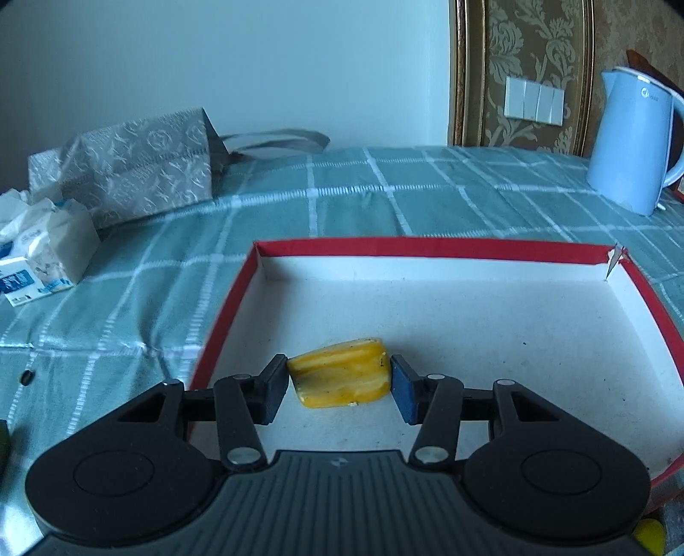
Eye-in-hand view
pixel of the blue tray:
not found
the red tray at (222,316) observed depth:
17.8 centimeters
